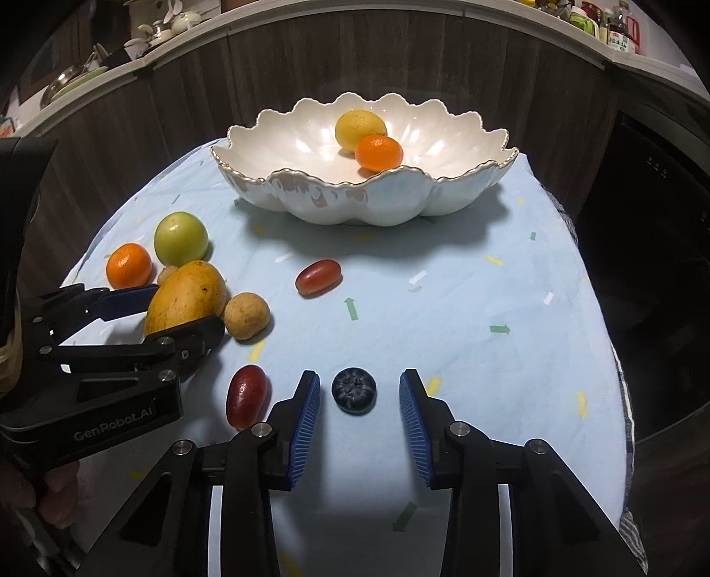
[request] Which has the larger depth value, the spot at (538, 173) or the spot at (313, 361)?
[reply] Measured from the camera, the farther of the spot at (538, 173) and the spot at (313, 361) is the spot at (538, 173).
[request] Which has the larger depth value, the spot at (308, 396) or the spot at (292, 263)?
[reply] Measured from the camera, the farther of the spot at (308, 396) and the spot at (292, 263) is the spot at (292, 263).
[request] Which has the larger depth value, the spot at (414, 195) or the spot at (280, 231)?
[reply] Measured from the camera, the farther of the spot at (414, 195) and the spot at (280, 231) is the spot at (280, 231).
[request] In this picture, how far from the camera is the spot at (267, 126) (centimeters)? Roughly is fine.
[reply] The distance from the camera to the spot at (267, 126) is 26 cm.
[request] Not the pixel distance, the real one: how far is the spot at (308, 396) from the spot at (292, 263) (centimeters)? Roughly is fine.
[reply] In the real scene, the spot at (308, 396) and the spot at (292, 263) are separated by 12 cm, point to point.
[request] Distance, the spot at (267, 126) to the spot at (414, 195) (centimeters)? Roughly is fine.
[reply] The segment joining the spot at (267, 126) and the spot at (414, 195) has a length of 24 cm.
